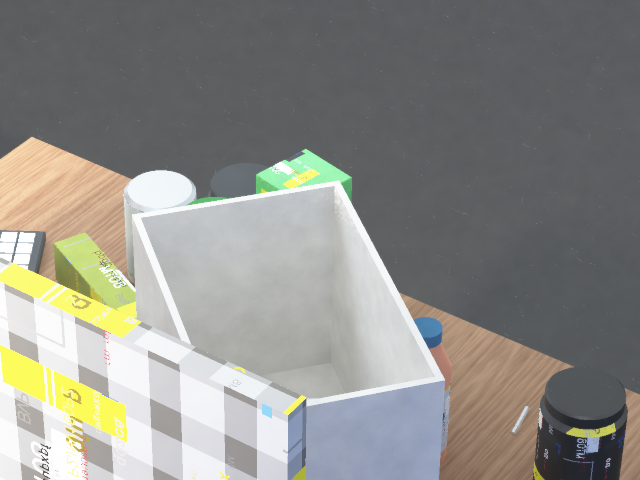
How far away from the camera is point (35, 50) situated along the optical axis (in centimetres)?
413.5

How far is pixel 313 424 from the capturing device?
6.052 ft

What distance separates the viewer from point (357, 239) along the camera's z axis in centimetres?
203.3

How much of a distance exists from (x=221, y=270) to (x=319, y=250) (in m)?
0.10

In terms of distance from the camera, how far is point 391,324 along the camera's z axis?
1.97 m

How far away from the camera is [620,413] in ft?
6.49

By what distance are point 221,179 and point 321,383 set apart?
249 mm

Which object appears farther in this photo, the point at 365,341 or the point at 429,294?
the point at 429,294

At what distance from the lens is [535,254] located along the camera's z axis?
3653 millimetres

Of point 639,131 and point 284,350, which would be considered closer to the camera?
point 284,350

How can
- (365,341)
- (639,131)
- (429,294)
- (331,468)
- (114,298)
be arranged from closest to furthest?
(331,468) < (365,341) < (114,298) < (429,294) < (639,131)

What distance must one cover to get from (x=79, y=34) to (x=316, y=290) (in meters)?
2.13

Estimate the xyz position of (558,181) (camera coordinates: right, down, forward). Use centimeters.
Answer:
(41.1, -10.1, 382.0)

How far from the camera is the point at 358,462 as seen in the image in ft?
6.19

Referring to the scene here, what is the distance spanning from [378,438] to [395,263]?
1.76 meters

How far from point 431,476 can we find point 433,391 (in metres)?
0.10

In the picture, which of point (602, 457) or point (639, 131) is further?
point (639, 131)

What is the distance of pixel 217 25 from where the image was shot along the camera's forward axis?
13.828 ft

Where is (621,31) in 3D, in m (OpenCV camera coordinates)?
(0.574, -0.397, 4.218)

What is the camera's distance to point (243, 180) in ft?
7.50

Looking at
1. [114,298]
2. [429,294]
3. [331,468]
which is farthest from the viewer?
[429,294]

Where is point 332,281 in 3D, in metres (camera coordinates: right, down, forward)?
(0.012, 0.040, 2.150)

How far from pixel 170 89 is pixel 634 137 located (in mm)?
842
